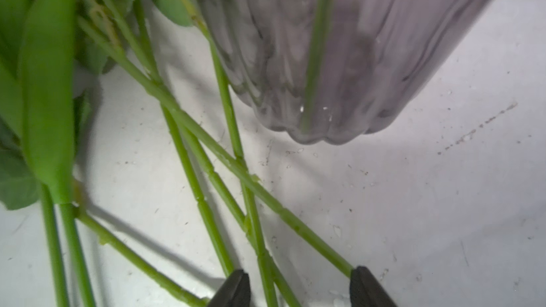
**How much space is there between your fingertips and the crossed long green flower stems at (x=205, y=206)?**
That's about 6.7cm.

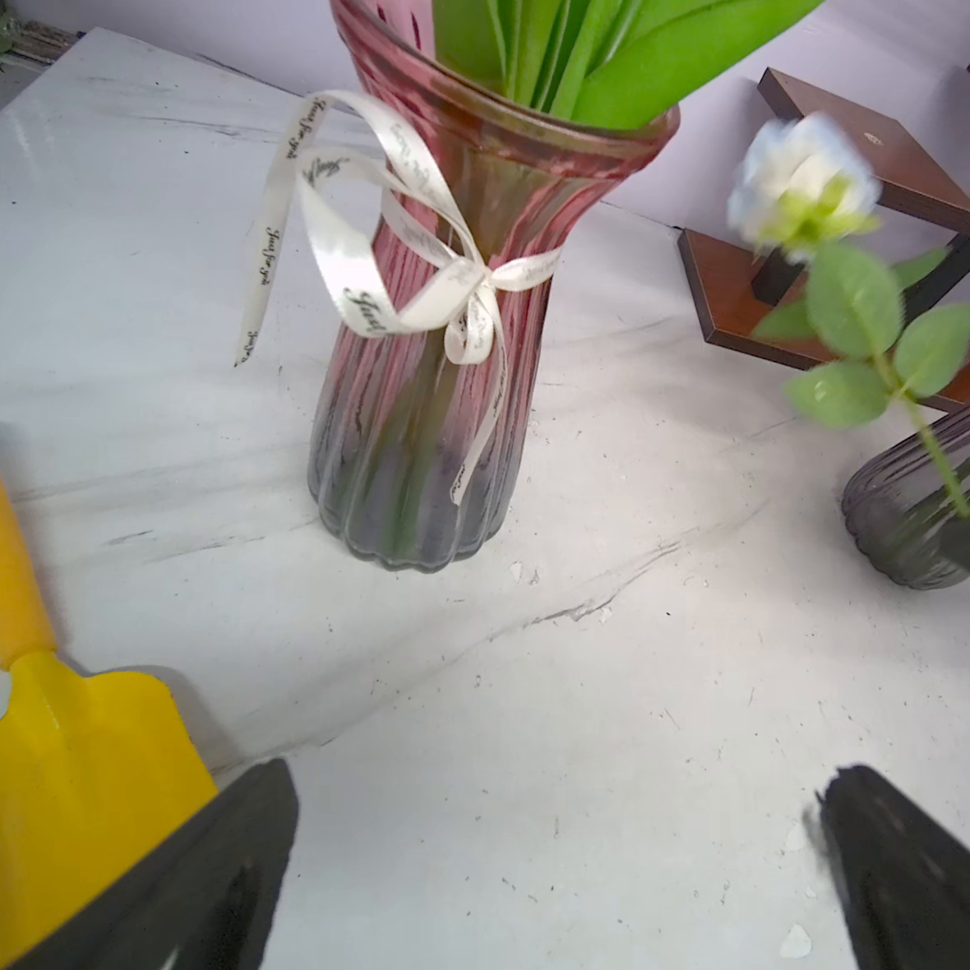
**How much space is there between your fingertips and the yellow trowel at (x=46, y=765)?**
That's about 21.1cm.

